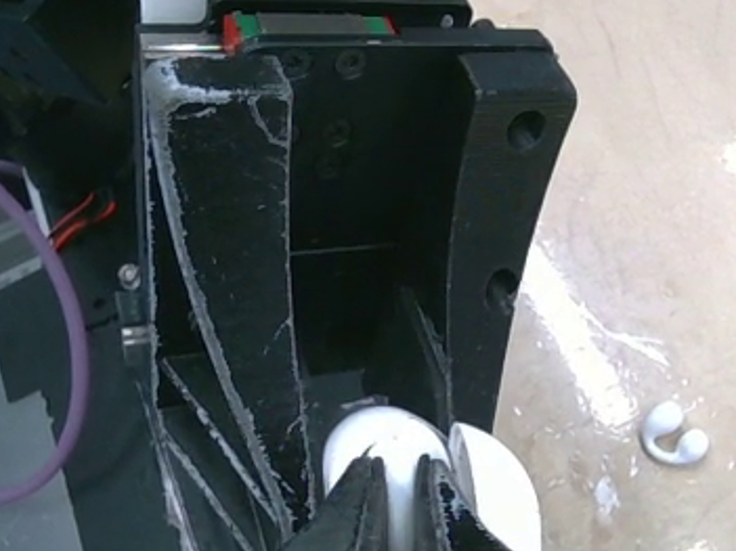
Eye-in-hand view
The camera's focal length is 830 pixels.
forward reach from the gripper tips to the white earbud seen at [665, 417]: 0.129 meters
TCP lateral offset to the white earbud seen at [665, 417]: 0.110 meters right
